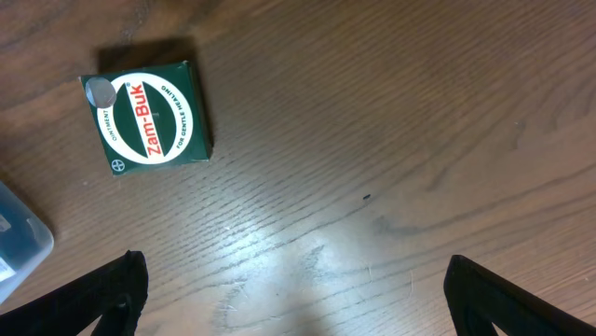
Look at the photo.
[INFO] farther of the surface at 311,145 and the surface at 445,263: the surface at 445,263
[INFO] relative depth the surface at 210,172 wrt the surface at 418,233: -1.7 inches
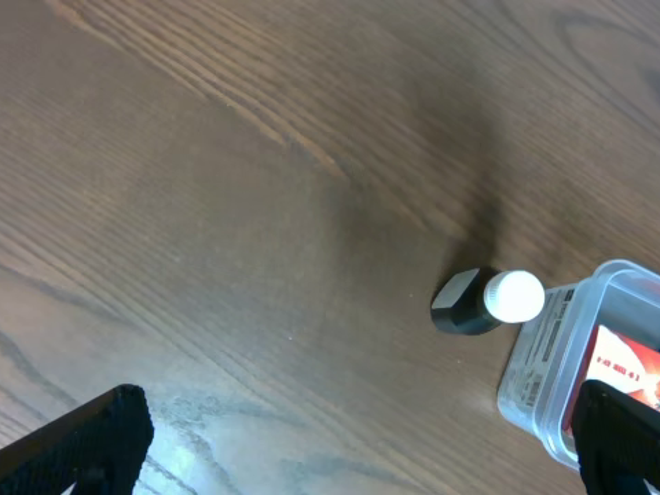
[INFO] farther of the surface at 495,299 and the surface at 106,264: the surface at 106,264
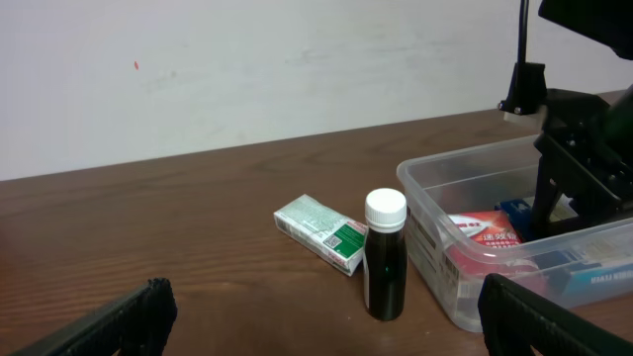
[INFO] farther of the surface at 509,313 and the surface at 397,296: the surface at 397,296
